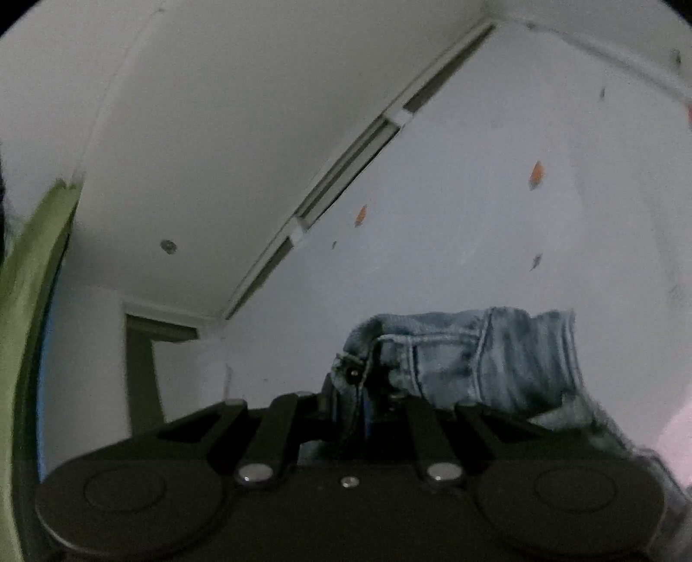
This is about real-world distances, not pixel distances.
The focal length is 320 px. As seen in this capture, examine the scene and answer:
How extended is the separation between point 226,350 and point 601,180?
1256 mm

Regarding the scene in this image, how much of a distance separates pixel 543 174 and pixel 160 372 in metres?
1.218

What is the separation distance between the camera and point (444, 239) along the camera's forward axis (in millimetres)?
682

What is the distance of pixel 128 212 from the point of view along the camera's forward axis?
770 millimetres

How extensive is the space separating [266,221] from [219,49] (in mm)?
573

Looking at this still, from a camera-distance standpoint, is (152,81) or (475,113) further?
(475,113)

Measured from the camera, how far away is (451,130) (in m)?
0.729

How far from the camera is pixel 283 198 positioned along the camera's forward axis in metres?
0.962

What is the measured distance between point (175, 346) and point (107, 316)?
11.23 inches

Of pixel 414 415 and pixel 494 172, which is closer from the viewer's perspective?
pixel 414 415

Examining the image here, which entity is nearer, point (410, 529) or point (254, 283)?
point (410, 529)

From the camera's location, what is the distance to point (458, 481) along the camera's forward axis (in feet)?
0.173

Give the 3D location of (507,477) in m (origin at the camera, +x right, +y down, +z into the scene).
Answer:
(0.030, 0.035, 0.051)

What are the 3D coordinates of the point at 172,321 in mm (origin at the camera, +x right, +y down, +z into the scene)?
(-706, 85, 1114)

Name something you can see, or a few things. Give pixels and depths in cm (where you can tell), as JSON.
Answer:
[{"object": "green strip", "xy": [26, 280]}, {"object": "white ceiling", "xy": [237, 107], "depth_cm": 68.9}, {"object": "curtain track", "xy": [346, 173], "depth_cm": 93.4}]

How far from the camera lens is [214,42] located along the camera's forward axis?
20.68 inches

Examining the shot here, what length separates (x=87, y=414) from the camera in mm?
675

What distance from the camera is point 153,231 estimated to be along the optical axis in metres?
0.861
